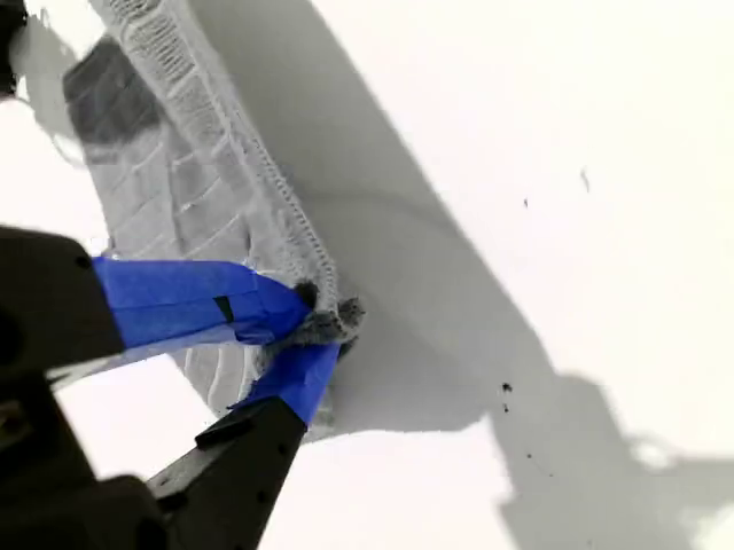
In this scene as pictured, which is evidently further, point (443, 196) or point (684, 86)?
point (443, 196)

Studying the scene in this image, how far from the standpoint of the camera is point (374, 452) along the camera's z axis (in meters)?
0.253

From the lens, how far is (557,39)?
185 mm

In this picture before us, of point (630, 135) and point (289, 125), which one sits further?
point (289, 125)

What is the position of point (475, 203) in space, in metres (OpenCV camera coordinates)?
(0.043, -0.029, 0.211)

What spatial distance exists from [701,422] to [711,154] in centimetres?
9.0

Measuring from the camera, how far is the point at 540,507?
0.210 metres

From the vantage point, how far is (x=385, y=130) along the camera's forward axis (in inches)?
8.95

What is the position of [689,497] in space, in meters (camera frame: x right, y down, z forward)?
(0.112, 0.079, 0.182)

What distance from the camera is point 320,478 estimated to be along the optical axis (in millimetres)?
275

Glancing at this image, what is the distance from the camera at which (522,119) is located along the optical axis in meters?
0.196

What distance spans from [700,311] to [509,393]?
7.5 cm

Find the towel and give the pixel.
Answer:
(172, 172)

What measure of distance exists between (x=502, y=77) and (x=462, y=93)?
17mm

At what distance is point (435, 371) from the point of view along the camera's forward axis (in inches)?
9.08

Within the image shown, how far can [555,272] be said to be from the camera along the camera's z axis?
0.651 ft

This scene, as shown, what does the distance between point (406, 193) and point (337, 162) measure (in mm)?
39
